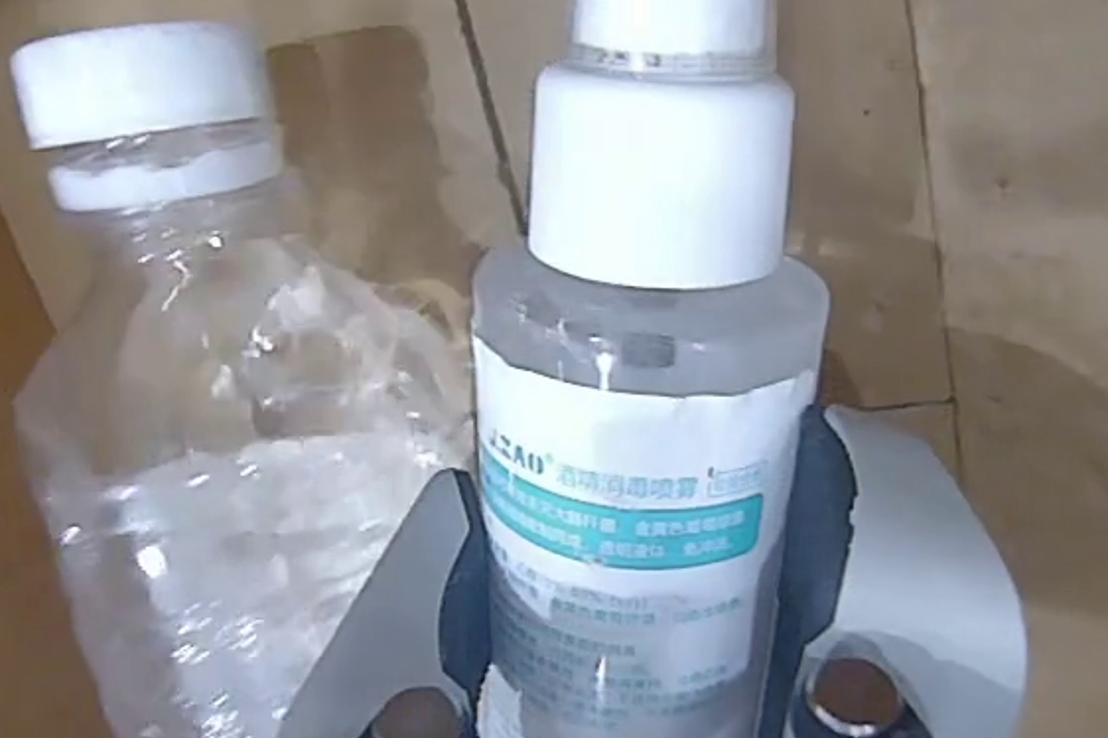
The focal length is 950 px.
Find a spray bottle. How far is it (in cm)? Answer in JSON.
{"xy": [651, 332], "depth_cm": 8.9}
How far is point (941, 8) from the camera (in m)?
0.111
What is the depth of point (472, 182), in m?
0.146
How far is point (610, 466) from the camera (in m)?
0.093
